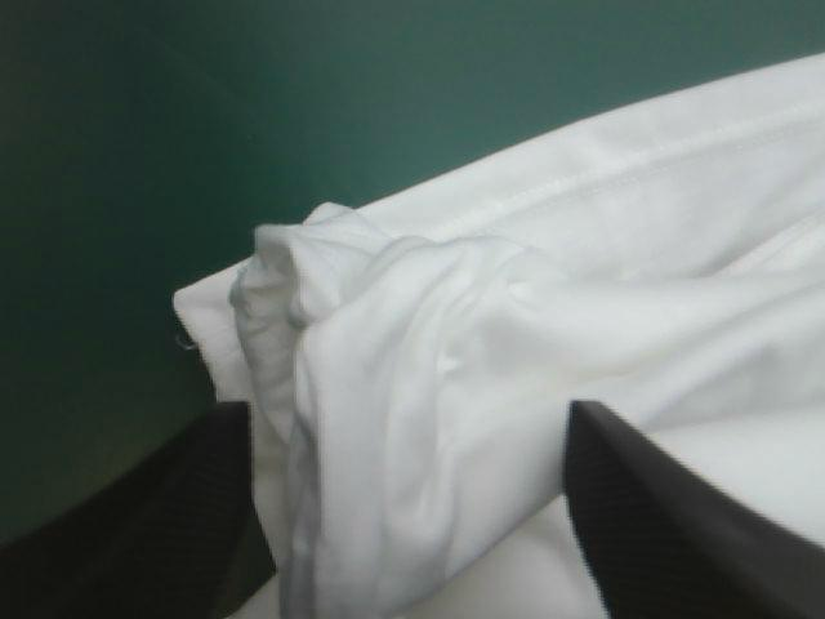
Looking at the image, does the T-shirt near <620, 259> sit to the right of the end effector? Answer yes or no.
Yes.
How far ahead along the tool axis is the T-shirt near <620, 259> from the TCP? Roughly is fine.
0.08 m.
